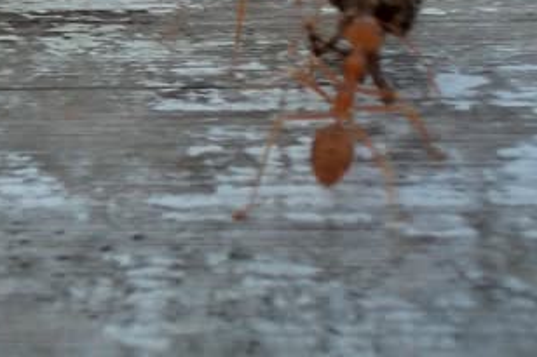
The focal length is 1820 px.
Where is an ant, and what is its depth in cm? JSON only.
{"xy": [342, 110], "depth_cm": 8.5}
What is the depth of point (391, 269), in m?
0.075
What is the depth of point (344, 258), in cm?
7.5
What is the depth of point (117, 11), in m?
0.097
